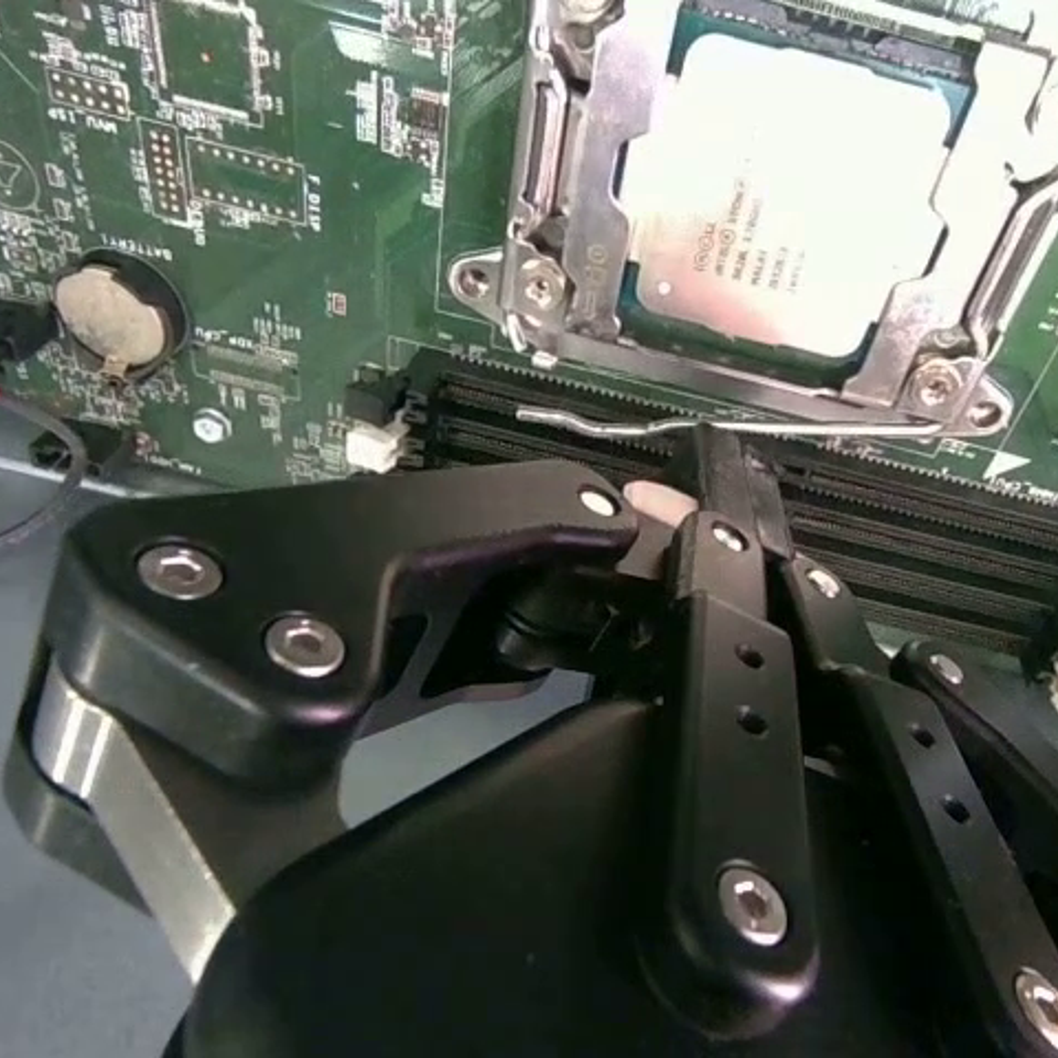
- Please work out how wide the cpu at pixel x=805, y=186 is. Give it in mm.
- Around 50 mm
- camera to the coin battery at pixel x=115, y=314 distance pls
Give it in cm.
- Around 16.2 cm
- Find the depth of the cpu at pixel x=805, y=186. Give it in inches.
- Around 5.2 in
